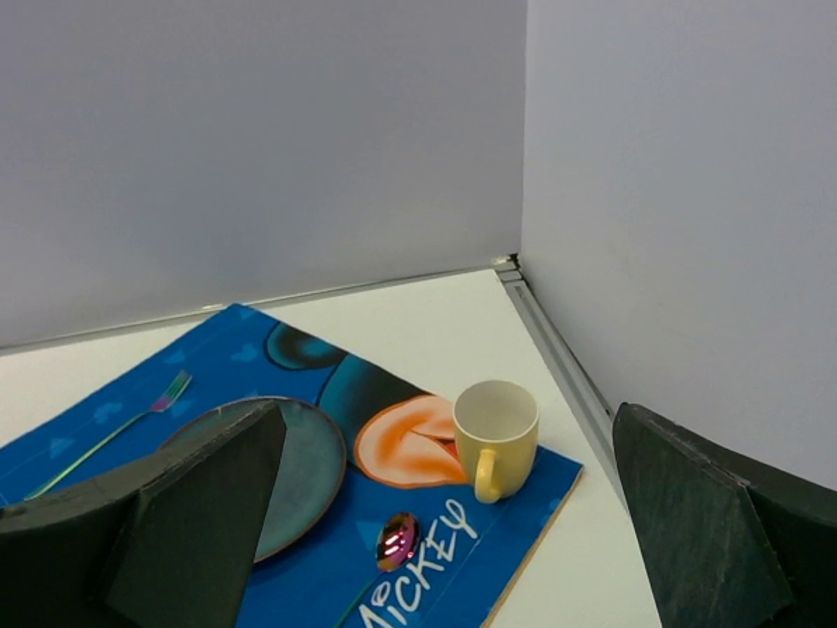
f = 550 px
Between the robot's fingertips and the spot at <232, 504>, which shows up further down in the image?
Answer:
the spot at <232, 504>
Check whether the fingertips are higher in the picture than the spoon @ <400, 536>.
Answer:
yes
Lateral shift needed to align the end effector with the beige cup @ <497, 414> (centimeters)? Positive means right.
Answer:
+5.1
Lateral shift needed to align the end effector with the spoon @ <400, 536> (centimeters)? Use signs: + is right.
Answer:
-4.1
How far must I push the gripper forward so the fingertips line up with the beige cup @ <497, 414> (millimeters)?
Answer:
217
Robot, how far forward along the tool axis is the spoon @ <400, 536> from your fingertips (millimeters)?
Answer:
109
